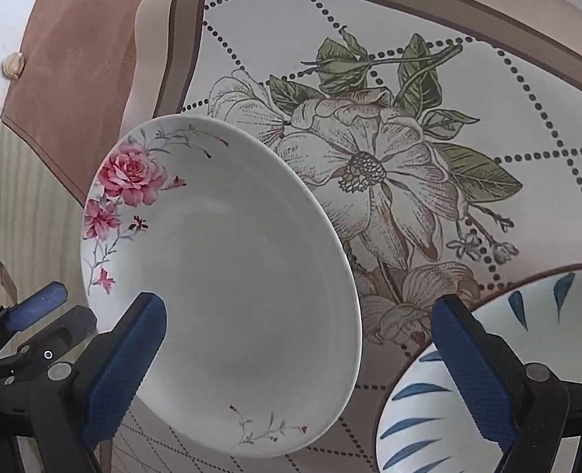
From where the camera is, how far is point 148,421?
0.956 feet

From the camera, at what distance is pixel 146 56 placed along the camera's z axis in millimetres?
207

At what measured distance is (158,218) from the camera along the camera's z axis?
225 millimetres

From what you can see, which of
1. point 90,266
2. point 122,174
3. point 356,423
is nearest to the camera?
point 356,423

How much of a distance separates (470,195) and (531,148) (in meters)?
0.037

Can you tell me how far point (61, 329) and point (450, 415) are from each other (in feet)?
0.735

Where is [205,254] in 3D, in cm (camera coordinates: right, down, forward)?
(-5.3, 1.2, 21.6)

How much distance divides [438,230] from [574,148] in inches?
3.02

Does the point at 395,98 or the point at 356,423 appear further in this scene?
the point at 356,423

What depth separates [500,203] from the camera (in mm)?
138

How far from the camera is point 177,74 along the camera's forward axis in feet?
0.670

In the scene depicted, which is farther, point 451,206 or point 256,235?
point 256,235

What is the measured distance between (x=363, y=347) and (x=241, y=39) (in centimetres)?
18.4

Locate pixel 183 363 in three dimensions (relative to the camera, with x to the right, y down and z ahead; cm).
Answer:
(-7.9, 9.5, 24.3)

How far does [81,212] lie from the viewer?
281mm

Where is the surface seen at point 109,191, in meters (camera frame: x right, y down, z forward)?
(-0.123, -0.028, 0.216)

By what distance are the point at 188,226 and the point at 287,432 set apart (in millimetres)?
138

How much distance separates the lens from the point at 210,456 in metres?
0.260

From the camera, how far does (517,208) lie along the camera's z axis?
0.442 feet

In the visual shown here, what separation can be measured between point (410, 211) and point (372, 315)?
0.184 ft

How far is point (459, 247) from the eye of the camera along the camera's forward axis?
150 millimetres

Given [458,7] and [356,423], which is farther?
[356,423]

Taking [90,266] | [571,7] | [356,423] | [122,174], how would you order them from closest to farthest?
[571,7]
[356,423]
[122,174]
[90,266]
